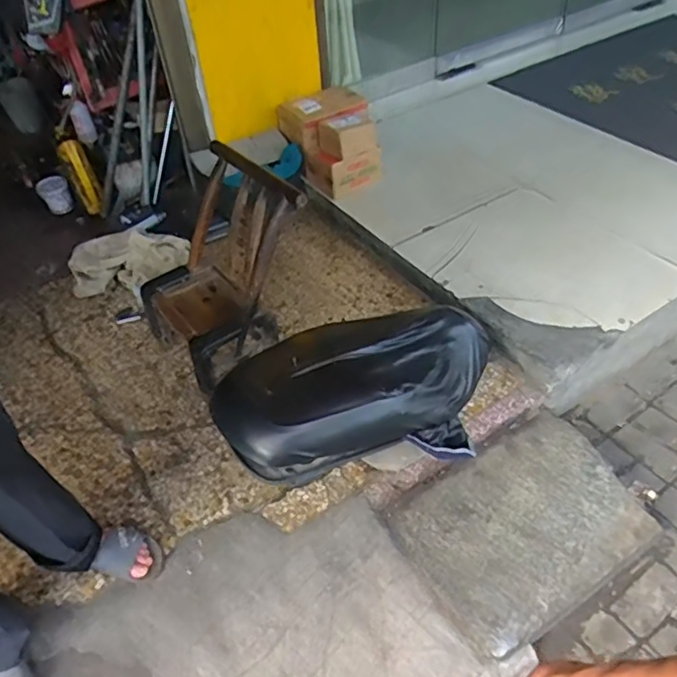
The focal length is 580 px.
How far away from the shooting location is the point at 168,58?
2148mm

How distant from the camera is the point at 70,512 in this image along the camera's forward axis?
115.9cm

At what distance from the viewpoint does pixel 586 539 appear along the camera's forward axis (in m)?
1.414

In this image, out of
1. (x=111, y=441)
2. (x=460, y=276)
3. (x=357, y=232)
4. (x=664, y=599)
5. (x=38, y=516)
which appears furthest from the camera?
(x=357, y=232)

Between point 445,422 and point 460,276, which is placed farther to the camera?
point 460,276

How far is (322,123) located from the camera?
2175 mm

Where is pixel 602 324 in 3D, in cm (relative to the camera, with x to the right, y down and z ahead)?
(78.9, -4.2, 174.1)

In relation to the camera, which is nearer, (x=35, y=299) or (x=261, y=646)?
(x=261, y=646)

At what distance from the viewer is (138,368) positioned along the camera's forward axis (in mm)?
1816

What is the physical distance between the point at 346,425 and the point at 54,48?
5.942 feet

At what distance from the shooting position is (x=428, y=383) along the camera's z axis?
1284 millimetres

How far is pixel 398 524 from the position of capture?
4.708ft

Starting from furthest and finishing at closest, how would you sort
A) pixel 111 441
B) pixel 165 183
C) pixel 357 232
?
1. pixel 165 183
2. pixel 357 232
3. pixel 111 441

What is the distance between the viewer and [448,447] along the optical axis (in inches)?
49.26

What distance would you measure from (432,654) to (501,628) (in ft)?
0.532

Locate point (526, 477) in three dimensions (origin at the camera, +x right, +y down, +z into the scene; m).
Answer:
(0.498, 0.368, 1.539)

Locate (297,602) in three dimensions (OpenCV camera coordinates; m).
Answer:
(-0.093, 0.592, 1.306)

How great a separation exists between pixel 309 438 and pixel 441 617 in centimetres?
53.7

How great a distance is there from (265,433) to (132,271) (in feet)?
3.806

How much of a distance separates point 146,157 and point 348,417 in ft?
5.929

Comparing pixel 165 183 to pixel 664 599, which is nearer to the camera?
pixel 664 599

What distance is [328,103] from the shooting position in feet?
7.624

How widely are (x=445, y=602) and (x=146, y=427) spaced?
0.919 m
